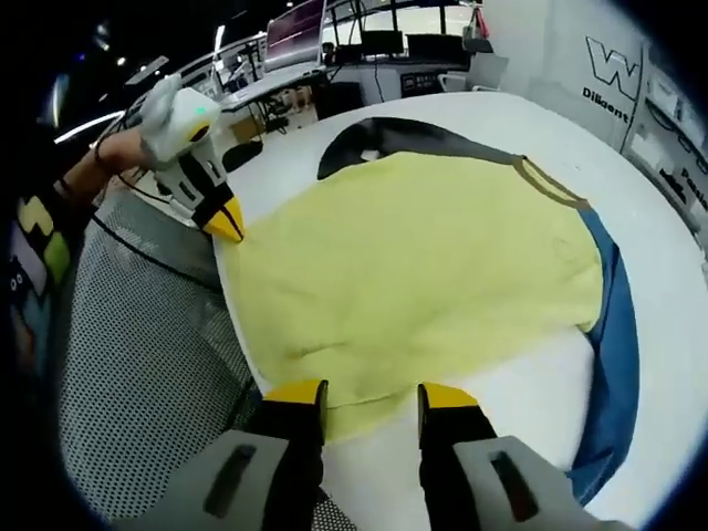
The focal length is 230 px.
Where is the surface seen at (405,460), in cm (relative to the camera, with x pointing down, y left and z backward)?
(11.7, -2.4, -11.3)

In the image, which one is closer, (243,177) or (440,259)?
(440,259)

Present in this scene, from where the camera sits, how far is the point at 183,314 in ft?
0.543

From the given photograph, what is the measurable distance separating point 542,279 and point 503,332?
70mm

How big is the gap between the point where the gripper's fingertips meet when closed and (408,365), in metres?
0.027

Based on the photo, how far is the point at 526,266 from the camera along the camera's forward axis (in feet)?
0.579

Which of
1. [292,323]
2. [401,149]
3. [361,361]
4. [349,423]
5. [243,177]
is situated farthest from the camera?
[243,177]

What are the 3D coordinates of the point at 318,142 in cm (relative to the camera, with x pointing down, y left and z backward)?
(-24.4, 9.0, -36.7)

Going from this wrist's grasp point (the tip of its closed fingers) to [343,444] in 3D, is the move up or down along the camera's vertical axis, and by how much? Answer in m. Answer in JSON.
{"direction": "down", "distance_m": 0.054}

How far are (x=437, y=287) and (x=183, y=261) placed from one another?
26.3 cm

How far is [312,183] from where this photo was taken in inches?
11.24

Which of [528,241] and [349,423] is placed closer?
[349,423]

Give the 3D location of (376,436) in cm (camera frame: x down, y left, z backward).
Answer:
(10.3, -0.6, -12.5)

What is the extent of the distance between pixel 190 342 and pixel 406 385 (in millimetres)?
181

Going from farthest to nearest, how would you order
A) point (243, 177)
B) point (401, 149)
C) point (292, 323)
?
1. point (243, 177)
2. point (401, 149)
3. point (292, 323)

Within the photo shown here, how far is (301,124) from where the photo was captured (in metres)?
2.580

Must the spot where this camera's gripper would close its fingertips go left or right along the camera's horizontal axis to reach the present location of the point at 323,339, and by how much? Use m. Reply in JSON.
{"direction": "left", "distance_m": 0.044}

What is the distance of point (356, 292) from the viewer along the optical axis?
0.185 metres

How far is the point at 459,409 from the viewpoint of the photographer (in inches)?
2.86

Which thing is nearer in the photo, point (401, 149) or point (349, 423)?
point (349, 423)

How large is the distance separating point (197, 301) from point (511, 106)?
0.908 metres

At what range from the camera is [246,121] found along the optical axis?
99.97 inches

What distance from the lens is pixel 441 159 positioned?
0.284 m

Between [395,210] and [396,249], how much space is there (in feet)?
0.171

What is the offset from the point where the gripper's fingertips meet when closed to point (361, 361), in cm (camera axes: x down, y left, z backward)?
(0.3, 1.6, -2.7)

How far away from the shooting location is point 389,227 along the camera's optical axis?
220mm

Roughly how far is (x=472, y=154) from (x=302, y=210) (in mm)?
257
